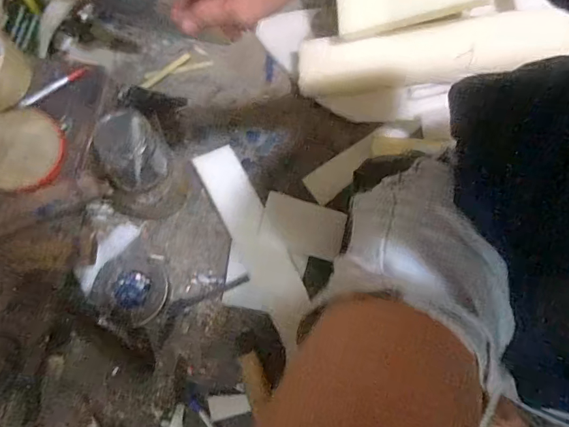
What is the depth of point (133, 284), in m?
0.651
